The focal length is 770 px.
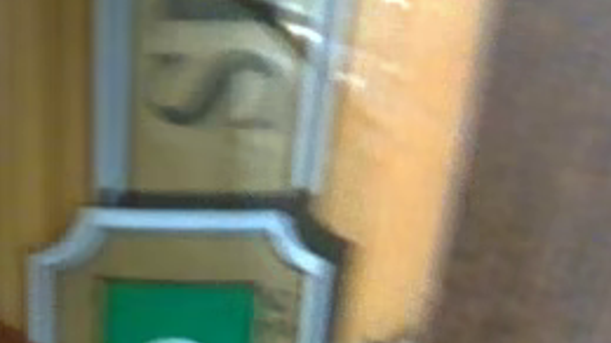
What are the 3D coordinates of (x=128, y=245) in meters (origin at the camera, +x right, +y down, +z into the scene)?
(-0.014, 0.006, 0.060)

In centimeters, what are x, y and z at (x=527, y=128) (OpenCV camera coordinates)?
(2.3, -0.4, 8.8)

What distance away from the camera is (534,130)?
0.09 meters

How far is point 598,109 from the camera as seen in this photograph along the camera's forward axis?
88 mm

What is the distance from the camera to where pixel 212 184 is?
6.0 cm

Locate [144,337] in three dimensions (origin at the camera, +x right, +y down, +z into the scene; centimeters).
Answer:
(-1.4, 1.4, 6.3)

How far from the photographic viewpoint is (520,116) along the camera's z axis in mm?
88

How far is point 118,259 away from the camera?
6.0 centimetres

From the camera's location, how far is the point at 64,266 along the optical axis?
6.0 centimetres

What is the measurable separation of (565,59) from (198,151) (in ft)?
0.15

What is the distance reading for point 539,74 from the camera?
0.09m

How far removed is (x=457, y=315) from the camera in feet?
0.31

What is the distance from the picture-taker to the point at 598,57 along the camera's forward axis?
0.282 ft
